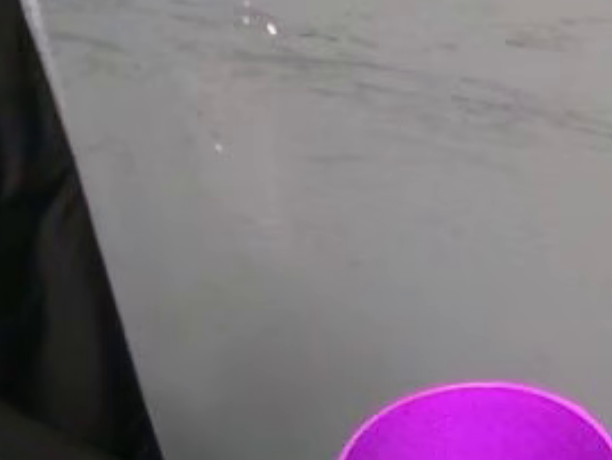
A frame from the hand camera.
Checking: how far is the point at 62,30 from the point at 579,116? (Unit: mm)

533 mm.

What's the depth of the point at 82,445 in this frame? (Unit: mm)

562 mm.

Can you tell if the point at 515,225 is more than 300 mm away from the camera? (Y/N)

Y.

